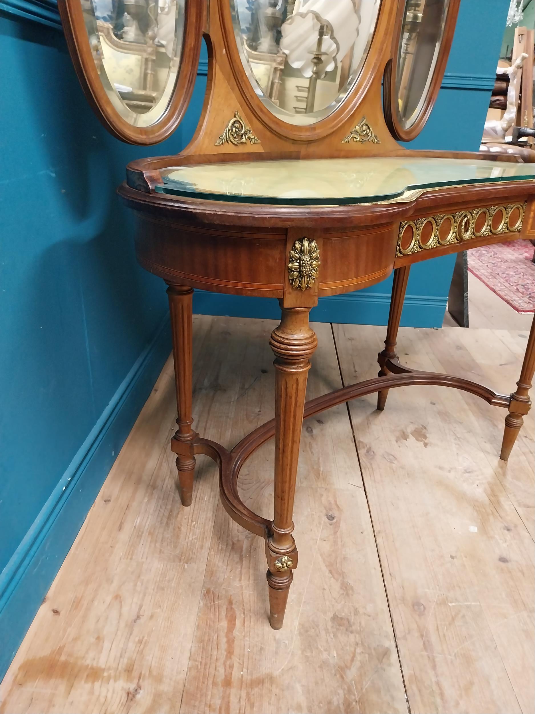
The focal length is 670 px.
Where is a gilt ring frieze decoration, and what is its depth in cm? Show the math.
Position in the image: (458, 227)
Edges: (397, 240), (524, 213)
Span in the image = √((524 - 397)² + (240 - 213)²) = 130 px
True span ≈ 27.4 cm
Distance from the camera = focal length × true span / span in the image = 670 × 27.4 / 130 = 141.2 cm
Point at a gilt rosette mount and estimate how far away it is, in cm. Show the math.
Position in the image: (303, 264)
Edges: (300, 289), (307, 238)
Span in the image = √((307 - 300)² + (289 - 238)²) = 51 px
True span ≈ 8.2 cm
Distance from the camera = focal length × true span / span in the image = 670 × 8.2 / 51 = 107.7 cm
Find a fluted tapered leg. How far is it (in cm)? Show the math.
Position in the image: (285, 447)
Edges: (277, 627), (294, 308)
Span in the image = √((294 - 277)² + (627 - 308)²) = 319 px
True span ≈ 56.4 cm
Distance from the camera = focal length × true span / span in the image = 670 × 56.4 / 319 = 118.5 cm
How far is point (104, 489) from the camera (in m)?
1.64
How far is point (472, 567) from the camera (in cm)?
148.5
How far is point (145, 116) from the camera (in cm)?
132.9
